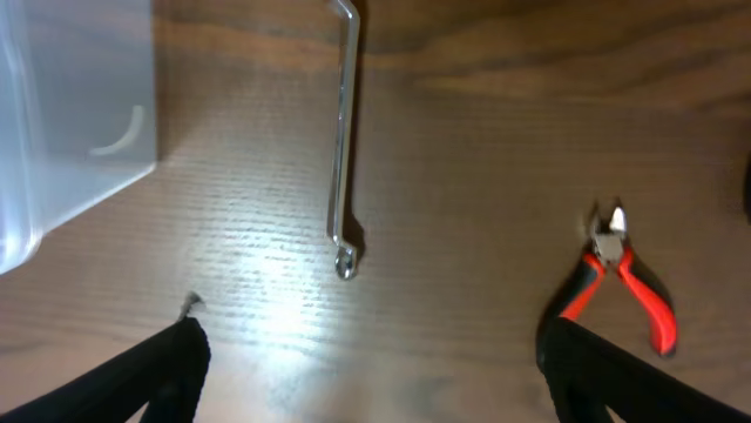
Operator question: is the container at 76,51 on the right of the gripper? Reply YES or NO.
NO
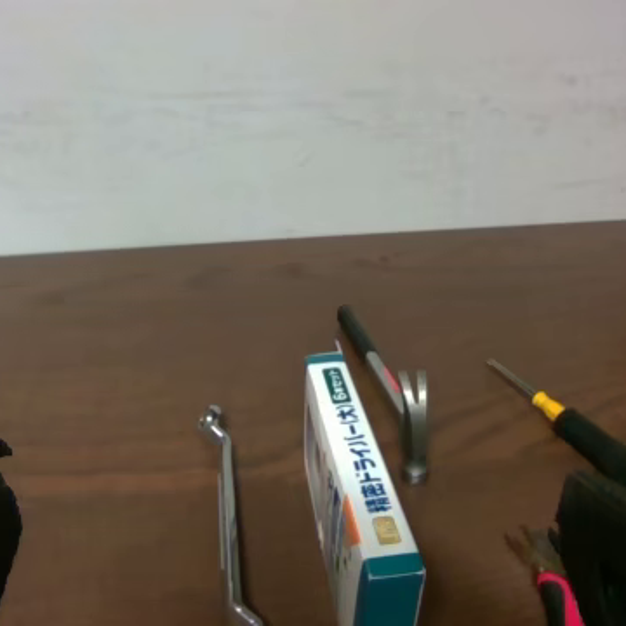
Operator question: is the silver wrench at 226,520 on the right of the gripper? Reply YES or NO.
NO
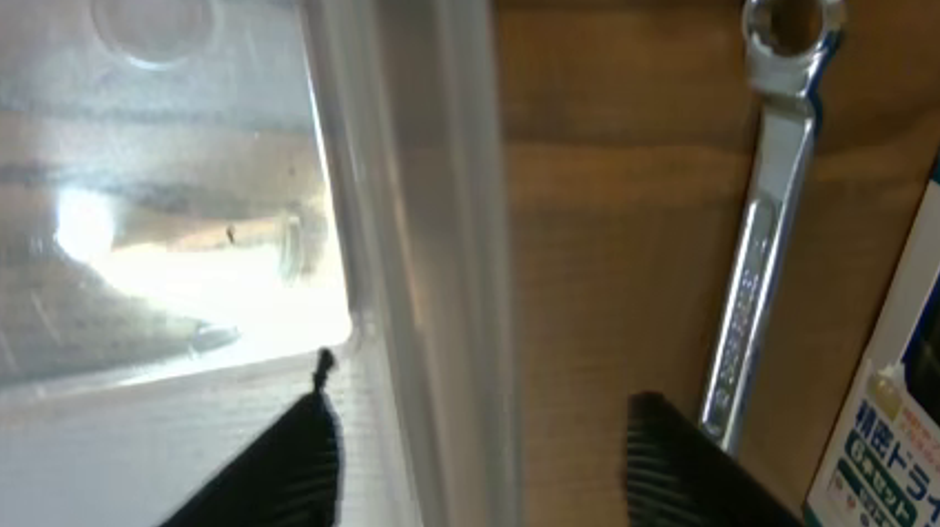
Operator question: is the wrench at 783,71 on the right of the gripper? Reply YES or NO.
YES
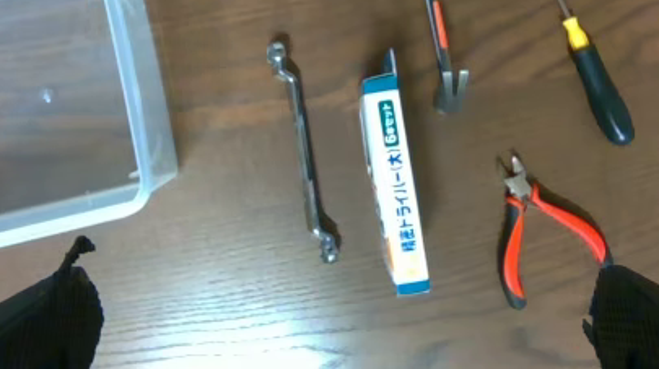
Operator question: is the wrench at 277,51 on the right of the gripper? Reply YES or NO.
NO
